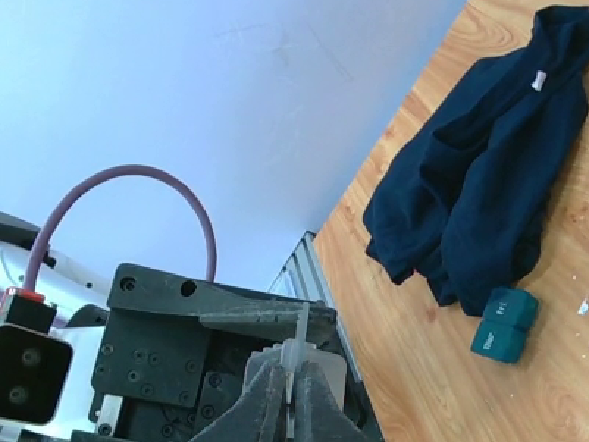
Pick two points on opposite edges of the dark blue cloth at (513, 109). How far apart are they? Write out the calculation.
True size ≈ 27.6 cm
Edge pixels: (428, 281), (565, 7)
Size in pixels = √((565 − 428)² + (281 − 7)²) = 306 px
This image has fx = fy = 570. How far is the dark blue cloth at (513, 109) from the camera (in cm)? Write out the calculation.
Distance = focal length × true size ÷ size in pixels = 570 × 27.6 ÷ 306 = 51.4 cm
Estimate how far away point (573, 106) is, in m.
0.478
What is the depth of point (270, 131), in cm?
82.1
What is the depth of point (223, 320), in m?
0.237
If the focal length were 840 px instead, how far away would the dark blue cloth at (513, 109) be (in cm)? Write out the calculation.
Distance = focal length × true size ÷ size in pixels = 840 × 27.6 ÷ 306 = 75.8 cm
